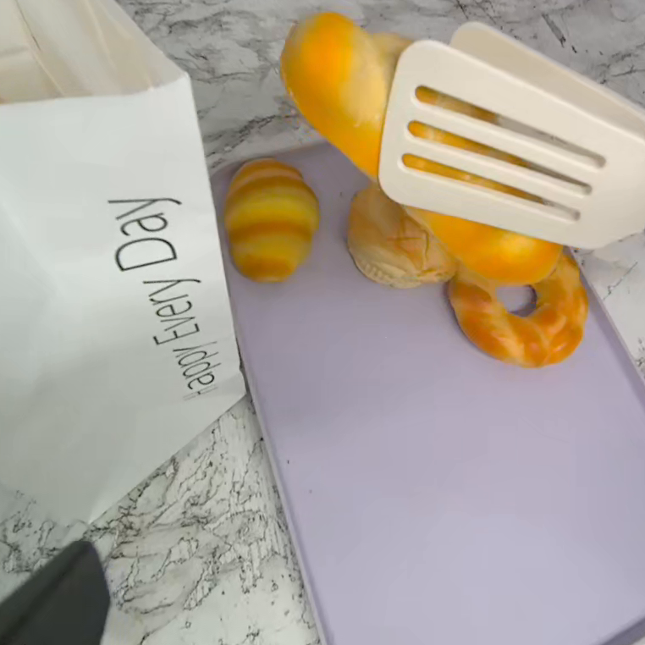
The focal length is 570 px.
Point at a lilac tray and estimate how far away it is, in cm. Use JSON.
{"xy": [491, 495], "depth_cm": 36.8}
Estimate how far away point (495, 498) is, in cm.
36.8
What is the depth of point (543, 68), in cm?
18.8
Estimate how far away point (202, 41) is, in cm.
50.8
